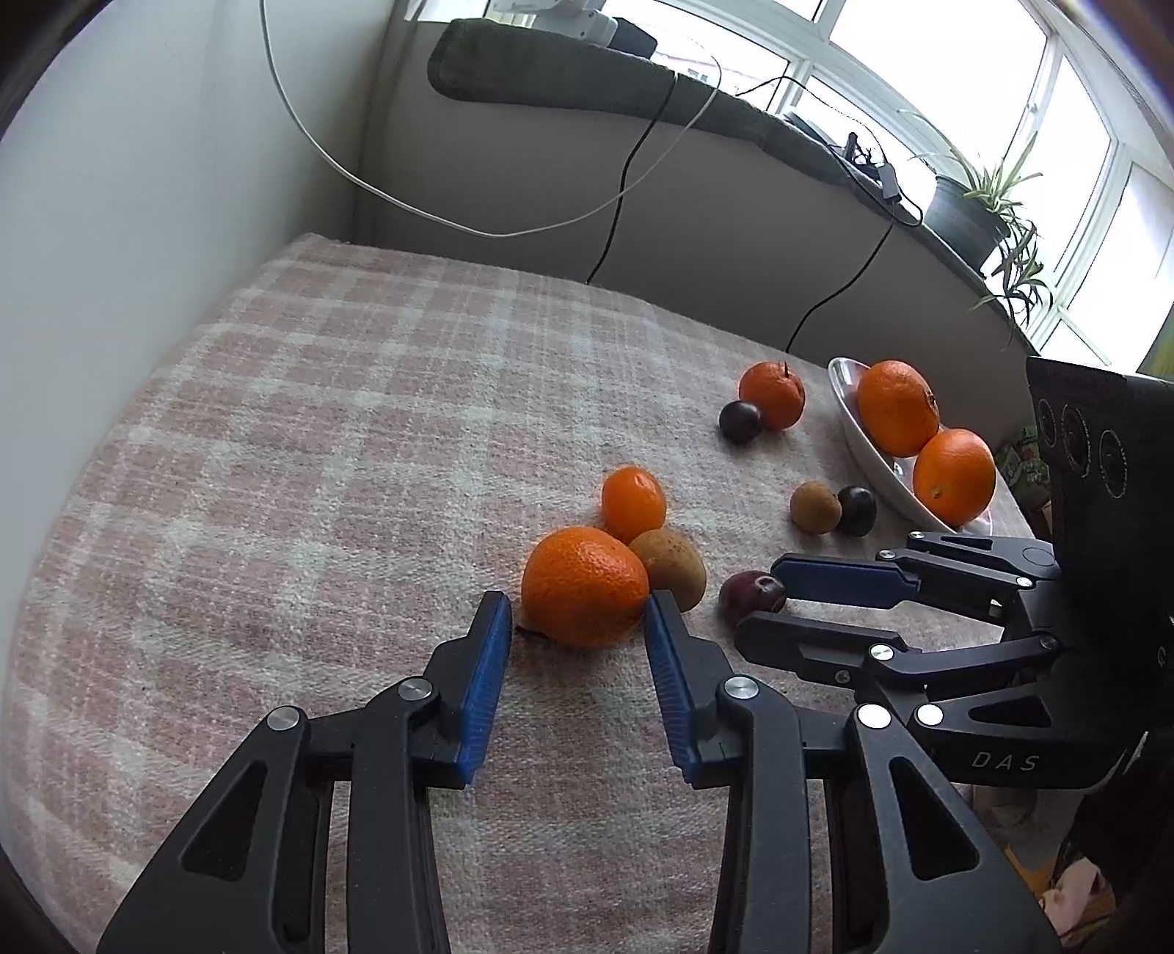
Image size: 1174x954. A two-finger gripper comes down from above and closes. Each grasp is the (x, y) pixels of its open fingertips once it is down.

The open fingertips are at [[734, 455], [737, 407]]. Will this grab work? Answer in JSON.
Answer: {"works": false, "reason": "blocked"}

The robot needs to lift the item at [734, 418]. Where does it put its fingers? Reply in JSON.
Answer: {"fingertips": [[702, 405], [768, 454]]}

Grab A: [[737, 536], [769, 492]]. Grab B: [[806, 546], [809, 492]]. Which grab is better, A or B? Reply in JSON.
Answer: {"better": "B", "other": "misses"}

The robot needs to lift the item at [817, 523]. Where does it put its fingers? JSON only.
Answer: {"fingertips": [[788, 482], [826, 552]]}

